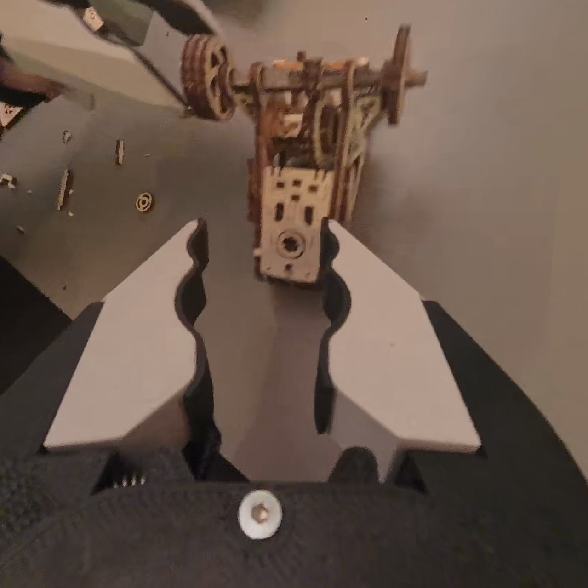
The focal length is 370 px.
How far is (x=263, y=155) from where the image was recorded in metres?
0.15

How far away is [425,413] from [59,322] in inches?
10.12

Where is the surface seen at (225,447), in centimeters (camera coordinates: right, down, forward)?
(-3.6, 7.6, 19.6)

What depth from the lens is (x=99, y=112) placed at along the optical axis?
0.26 meters

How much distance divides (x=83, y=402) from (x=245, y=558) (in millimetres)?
39

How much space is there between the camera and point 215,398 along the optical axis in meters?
0.20

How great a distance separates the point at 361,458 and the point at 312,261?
0.10 metres

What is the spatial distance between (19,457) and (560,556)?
79mm

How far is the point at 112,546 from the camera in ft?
0.16

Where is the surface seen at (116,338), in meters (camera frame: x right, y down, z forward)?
(-0.040, 0.009, 0.080)

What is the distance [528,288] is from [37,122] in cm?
36.7

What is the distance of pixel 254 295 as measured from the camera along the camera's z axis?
0.656ft

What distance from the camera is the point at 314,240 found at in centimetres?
15.4

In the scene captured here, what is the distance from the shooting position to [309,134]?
14.1 cm

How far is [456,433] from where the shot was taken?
0.226 feet

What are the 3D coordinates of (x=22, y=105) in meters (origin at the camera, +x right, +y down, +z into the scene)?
(-0.128, -0.089, 0.156)

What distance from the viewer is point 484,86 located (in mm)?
173

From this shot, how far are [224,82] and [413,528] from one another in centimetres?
14.8
